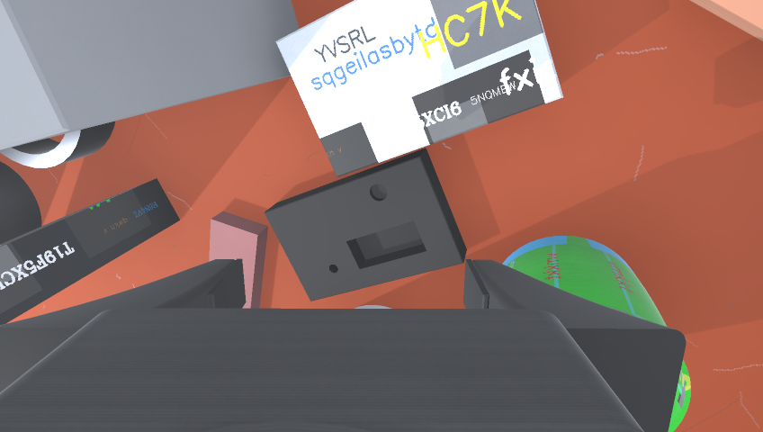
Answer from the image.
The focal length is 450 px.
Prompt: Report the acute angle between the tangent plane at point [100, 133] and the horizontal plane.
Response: 90 deg

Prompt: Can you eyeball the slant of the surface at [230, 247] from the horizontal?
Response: 0 deg

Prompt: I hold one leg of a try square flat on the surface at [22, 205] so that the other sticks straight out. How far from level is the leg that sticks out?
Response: 5 deg

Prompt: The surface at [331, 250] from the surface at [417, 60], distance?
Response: 11 centimetres

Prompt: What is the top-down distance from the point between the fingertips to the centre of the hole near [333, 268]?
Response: 5 centimetres

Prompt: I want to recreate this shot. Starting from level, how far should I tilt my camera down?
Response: 62 deg

